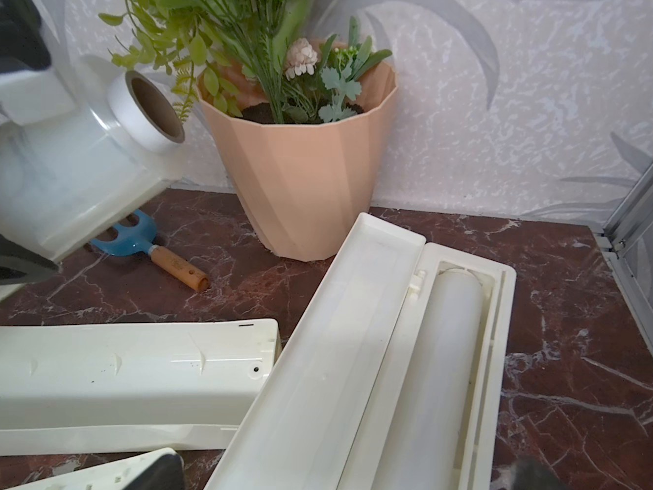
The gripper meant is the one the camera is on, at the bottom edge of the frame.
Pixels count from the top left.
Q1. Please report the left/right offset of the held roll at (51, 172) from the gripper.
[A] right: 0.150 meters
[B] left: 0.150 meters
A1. [B]

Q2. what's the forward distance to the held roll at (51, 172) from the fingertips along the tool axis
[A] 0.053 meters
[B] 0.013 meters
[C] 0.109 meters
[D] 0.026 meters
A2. [C]

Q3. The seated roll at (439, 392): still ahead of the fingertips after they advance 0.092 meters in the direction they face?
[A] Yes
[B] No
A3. [A]

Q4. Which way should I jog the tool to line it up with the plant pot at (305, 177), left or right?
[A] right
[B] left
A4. [B]

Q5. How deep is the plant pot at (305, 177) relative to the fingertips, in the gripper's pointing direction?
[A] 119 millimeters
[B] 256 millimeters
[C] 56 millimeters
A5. [B]

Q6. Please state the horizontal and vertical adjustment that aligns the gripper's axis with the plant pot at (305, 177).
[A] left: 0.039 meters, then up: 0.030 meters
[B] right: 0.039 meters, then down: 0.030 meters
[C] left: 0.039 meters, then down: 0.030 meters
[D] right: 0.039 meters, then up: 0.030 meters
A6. [A]

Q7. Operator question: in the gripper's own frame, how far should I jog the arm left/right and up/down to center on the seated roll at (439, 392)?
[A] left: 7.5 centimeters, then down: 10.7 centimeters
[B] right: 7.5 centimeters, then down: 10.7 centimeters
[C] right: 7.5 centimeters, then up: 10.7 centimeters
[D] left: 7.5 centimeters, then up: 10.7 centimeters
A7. [B]

